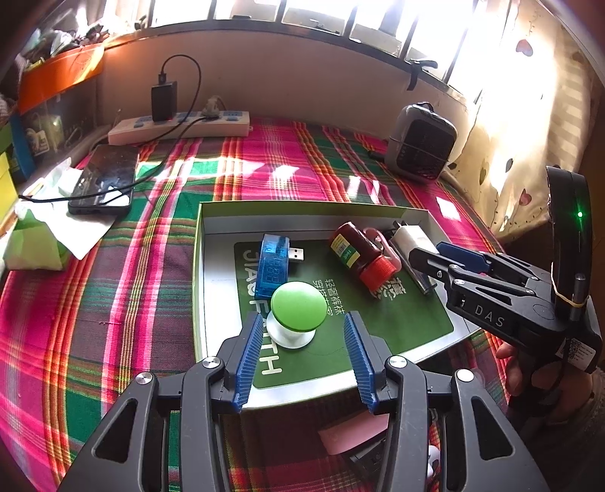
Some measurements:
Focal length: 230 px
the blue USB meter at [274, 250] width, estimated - 0.021 m
